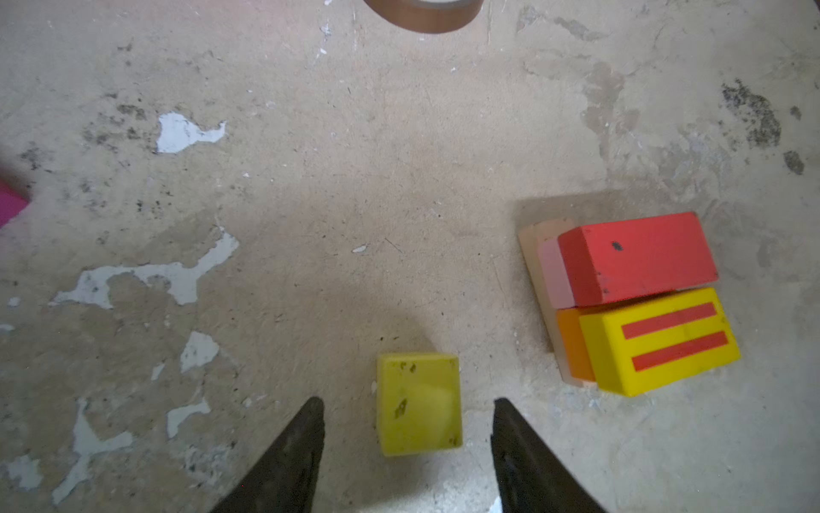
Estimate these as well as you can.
**The cube at pixel (419, 404) vs. the orange block at pixel (572, 344): which is closer to the gripper fingertips?**
The cube.

**For lining up with the red block at pixel (639, 257), which lateral direction is correct for the gripper?**
Right.

**Does the pink block at pixel (554, 275) fall inside a 19 centimetres radius around the gripper's fingertips? (Y/N)**
Y.

**Hey, the place where the orange block at pixel (572, 344) is: how would the striped block at pixel (661, 340) have to move to get there, in the camera's left/right, up/down and forward/back?**
2.4 centimetres left, then 0.7 centimetres down, then 1.7 centimetres forward.

